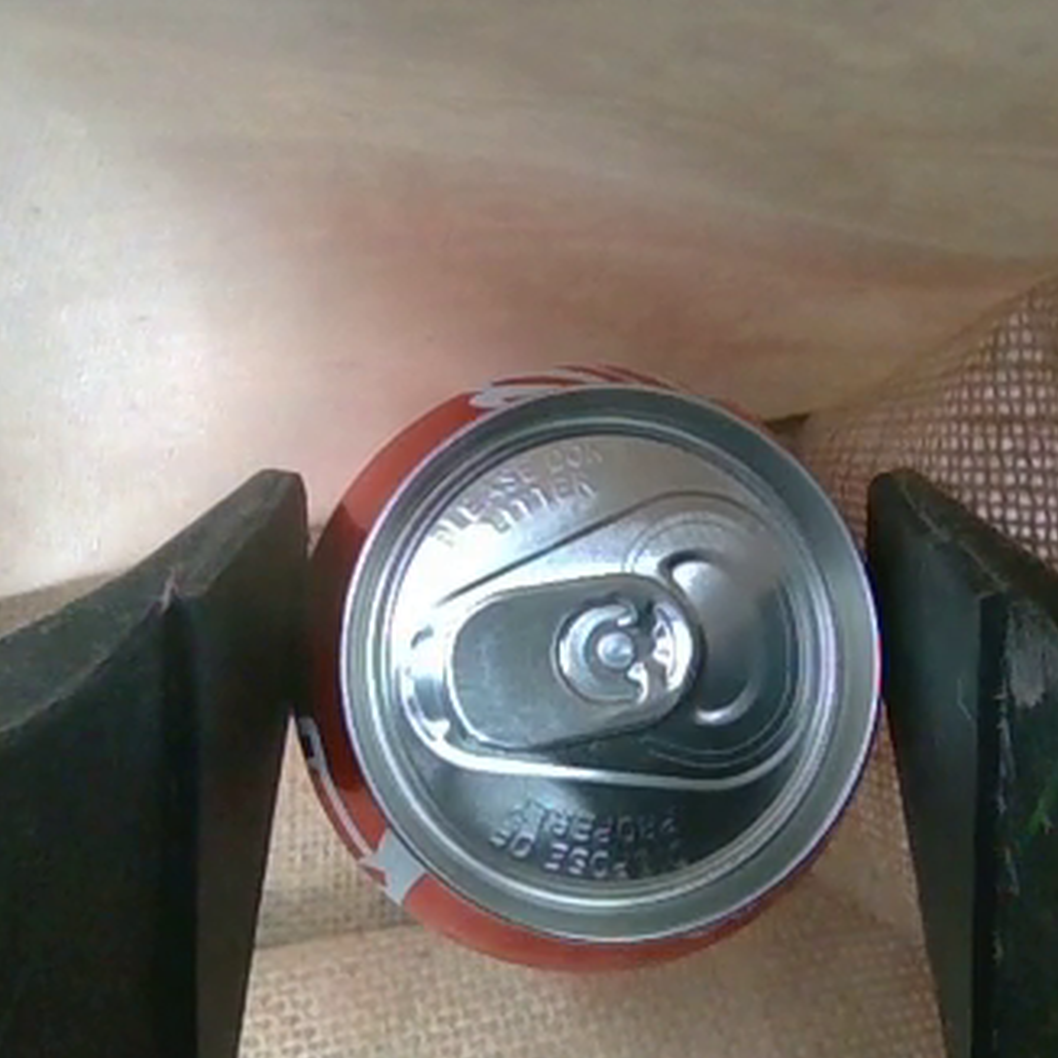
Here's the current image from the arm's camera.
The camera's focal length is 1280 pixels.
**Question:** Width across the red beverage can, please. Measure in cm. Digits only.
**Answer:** 5

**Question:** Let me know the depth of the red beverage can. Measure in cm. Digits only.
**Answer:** 12

